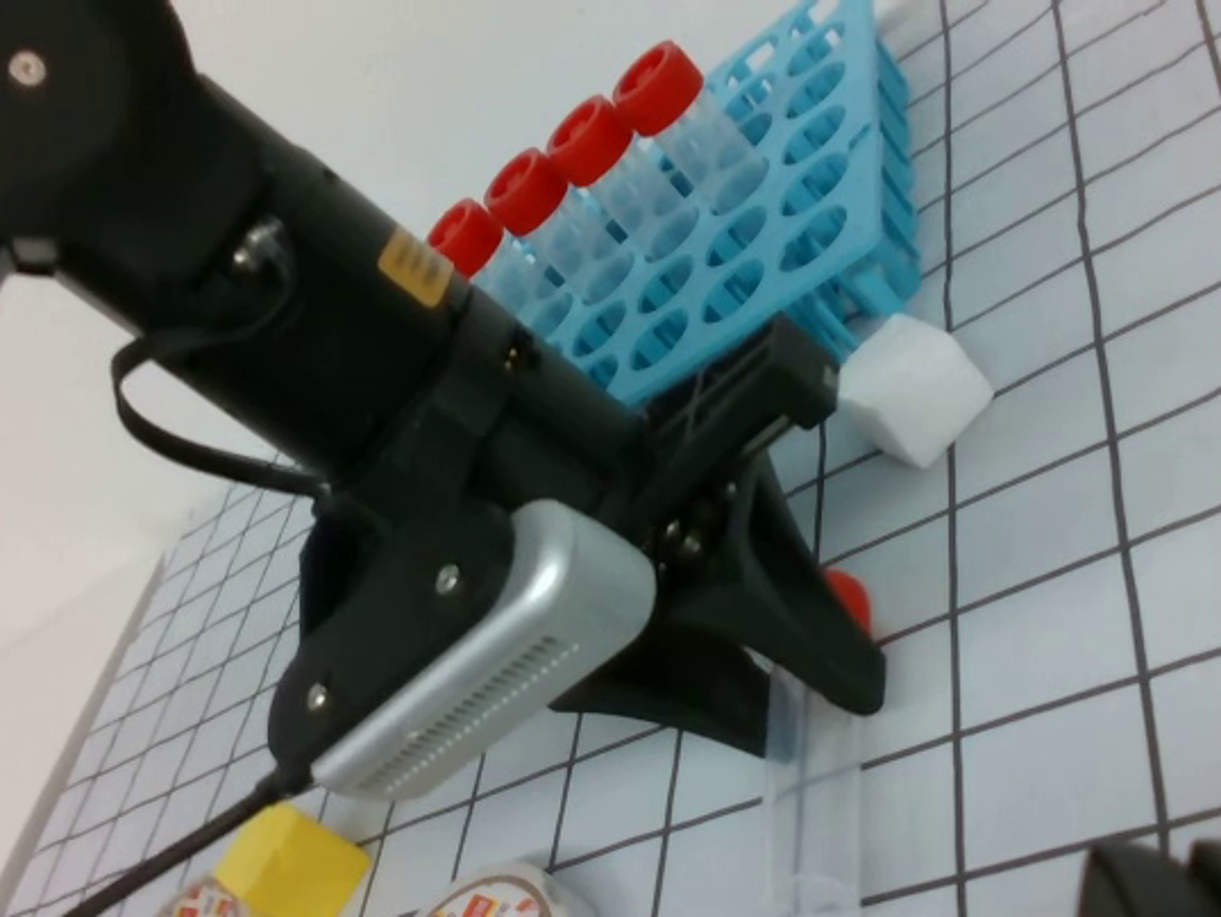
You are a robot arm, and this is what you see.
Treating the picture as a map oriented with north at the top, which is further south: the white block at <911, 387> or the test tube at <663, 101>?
The white block.
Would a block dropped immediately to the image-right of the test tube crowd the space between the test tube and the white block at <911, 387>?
Yes.
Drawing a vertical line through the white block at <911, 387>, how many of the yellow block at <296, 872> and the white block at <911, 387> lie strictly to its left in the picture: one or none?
One.
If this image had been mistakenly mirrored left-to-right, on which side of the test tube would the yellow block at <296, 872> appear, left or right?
Right.
